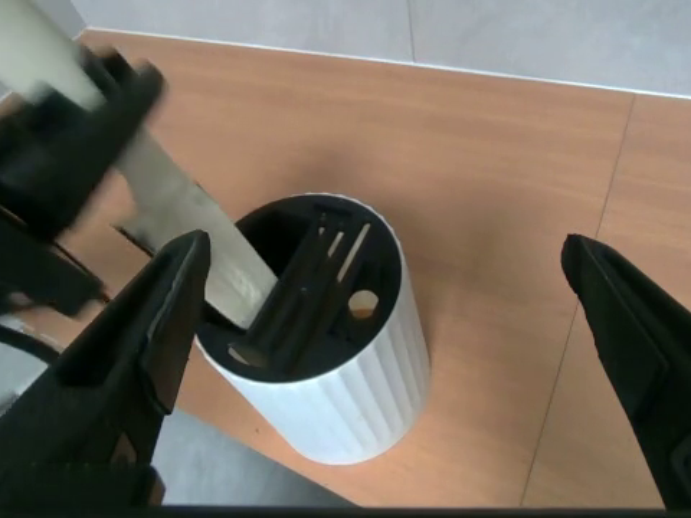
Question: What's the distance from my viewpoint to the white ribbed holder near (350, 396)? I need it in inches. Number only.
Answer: 12.4

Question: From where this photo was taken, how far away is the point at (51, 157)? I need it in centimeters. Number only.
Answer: 20.6

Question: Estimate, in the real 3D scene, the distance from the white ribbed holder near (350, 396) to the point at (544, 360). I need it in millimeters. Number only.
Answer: 236

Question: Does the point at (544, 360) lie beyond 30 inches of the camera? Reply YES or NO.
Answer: NO.

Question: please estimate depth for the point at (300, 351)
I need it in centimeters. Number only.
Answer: 29.4

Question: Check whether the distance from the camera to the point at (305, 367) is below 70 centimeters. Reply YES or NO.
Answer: YES.

